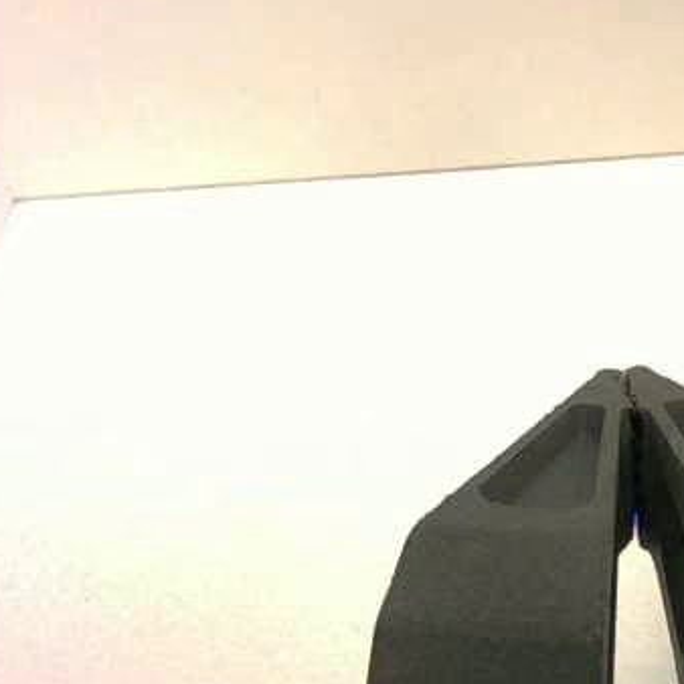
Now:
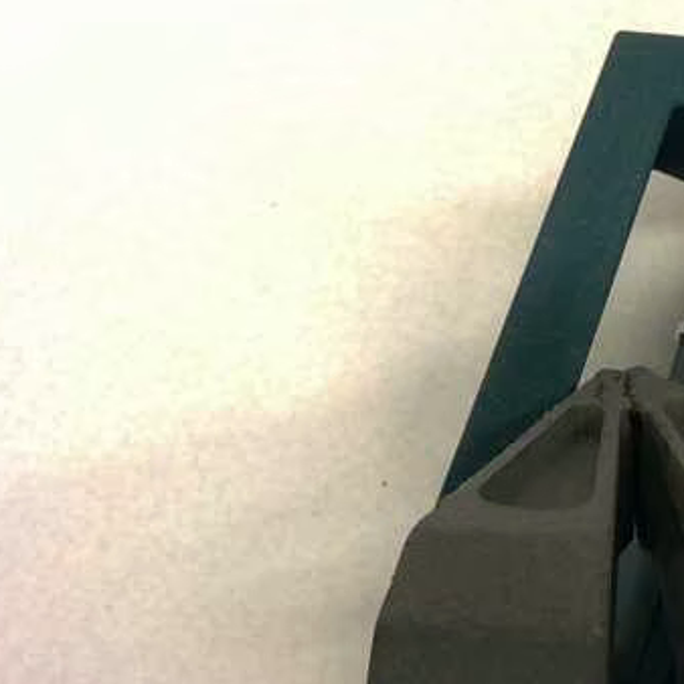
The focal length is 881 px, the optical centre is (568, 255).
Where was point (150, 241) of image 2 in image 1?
hidden
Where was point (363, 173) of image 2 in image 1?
hidden
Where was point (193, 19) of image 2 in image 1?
[582, 360]
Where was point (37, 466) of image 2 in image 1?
hidden
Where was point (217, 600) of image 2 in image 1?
hidden
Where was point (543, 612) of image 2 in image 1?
on the gripper
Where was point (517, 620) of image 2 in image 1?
on the gripper
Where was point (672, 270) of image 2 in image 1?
out of view
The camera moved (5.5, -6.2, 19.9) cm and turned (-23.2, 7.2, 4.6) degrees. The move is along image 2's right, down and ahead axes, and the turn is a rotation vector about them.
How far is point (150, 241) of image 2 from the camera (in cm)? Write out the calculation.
Match in image 1: hidden, so can't triangulate
Estimated depth ≈ 23.4 cm
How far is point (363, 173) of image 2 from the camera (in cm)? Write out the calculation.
Match in image 1: hidden, so can't triangulate
Estimated depth ≈ 24.5 cm
